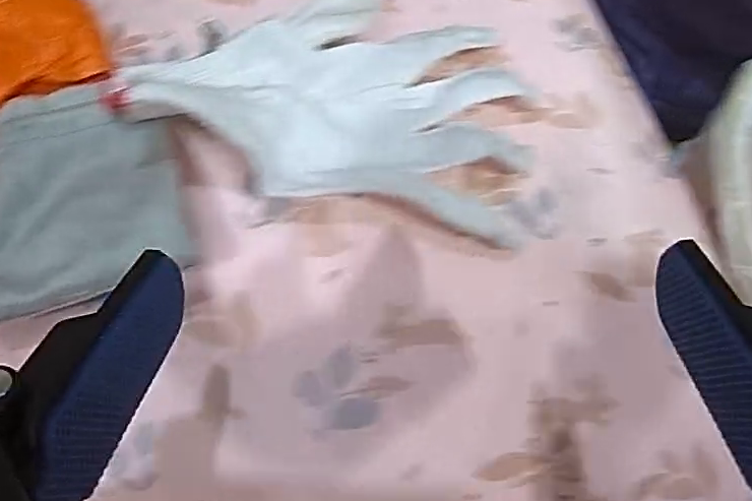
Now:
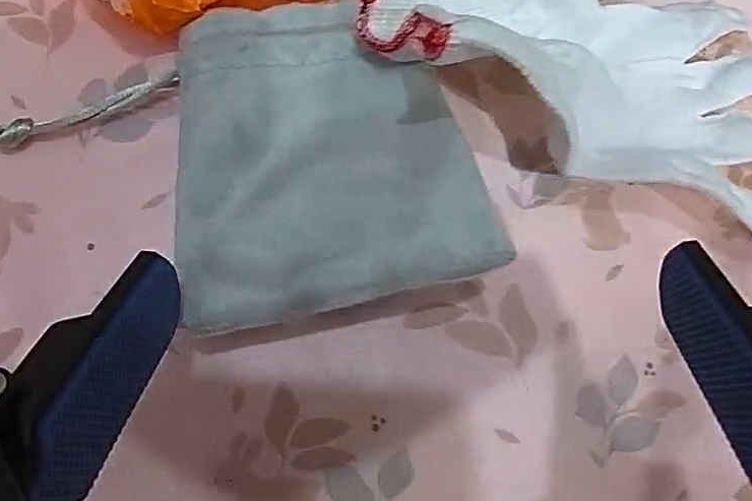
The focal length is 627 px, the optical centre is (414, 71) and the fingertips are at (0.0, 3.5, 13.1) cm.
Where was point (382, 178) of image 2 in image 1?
[109, 209]
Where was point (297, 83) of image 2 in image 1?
[67, 147]
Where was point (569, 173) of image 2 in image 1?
[269, 194]
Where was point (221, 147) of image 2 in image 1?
[11, 201]
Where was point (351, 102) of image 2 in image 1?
[102, 157]
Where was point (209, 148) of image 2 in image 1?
[4, 202]
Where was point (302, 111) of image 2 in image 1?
[68, 167]
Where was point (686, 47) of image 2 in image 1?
[410, 72]
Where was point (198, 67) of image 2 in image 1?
out of view
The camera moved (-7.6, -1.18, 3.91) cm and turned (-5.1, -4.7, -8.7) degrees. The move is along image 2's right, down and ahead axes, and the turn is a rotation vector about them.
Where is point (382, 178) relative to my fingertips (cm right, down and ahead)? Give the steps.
Same point in image 1: (109, 209)
Lens distortion: too large to triangulate
Estimated depth: about 14.6 cm
Right of the camera = (x - centre x) * depth / focal length = (382 - 414) * 14.6 / 627 = -0.7 cm
Down from the camera = (y - centre y) * depth / focal length = (178 - 71) * 14.6 / 627 = 2.5 cm
Offset = (right, down, depth) - fingertips = (-0.7, 2.5, 14.6) - (0.0, 3.5, 13.1) = (-0.7, -1.0, 1.5) cm
Is that point where the fingertips would close? no
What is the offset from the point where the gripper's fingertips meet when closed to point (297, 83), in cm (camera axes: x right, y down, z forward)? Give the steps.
Same point in image 1: (67, 147)
Lens distortion: too large to triangulate
Estimated depth: about 16.2 cm
Right of the camera = (x - centre x) * depth / focal length = (297 - 414) * 16.2 / 627 = -3.0 cm
Down from the camera = (y - centre y) * depth / focal length = (83 - 71) * 16.2 / 627 = 0.3 cm
Offset = (right, down, depth) - fingertips = (-3.0, 0.3, 16.2) - (0.0, 3.5, 13.1) = (-3.0, -3.2, 3.1) cm
Is that point where the fingertips would close? no
